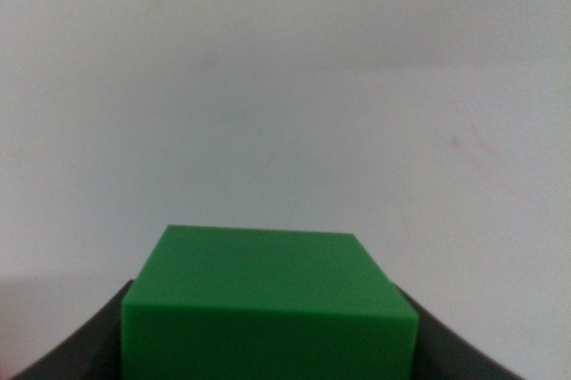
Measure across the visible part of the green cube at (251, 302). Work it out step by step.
Physical size ≈ 5.4 cm
Endpoints: (123, 302), (406, 302)
Apparent size = 406 − 123 = 283 px
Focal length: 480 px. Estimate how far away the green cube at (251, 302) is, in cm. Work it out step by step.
Depth = focal length × physical size / apparent size = 480 × 5.4 / 283 = 9.2 cm
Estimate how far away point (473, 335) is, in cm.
25.3
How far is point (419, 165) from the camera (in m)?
0.252
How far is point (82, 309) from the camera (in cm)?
24.6
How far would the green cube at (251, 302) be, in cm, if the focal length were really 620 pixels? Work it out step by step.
Depth = focal length × physical size / apparent size = 620 × 5.4 / 283 = 11.8 cm
